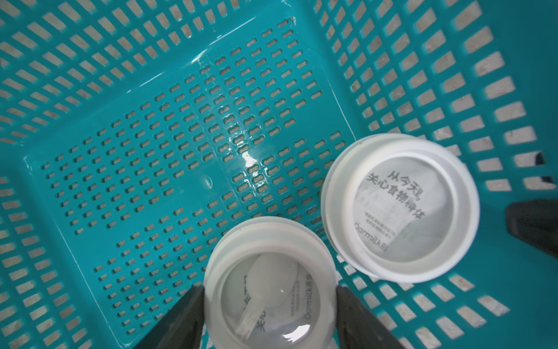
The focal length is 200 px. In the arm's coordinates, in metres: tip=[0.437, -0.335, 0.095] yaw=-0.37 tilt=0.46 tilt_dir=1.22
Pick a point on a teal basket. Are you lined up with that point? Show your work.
Teal basket: pixel (183, 114)
Spot straight below the gripper: (273, 238)
Offset right in the picture ≈ -0.084 m
Offset up in the picture ≈ 0.108 m
Picture right, in the arm's axes = (cos(yaw), sin(yaw)) = (cos(-0.37), sin(-0.37)) = (0.932, -0.362)
Picture up, in the arm's axes = (-sin(yaw), cos(yaw)) = (0.362, 0.932)
Move = offset right × picture right + offset up × picture up = -0.084 × (0.932, -0.362) + 0.108 × (0.362, 0.932) = (-0.039, 0.131) m
New position = tip + move = (0.437, -0.335) + (-0.039, 0.131) = (0.398, -0.204) m
Length of the move = √((-0.039)² + 0.131²) = 0.137 m
Lined up (within 0.02 m)? 0.137 ≥ 0.02, so no
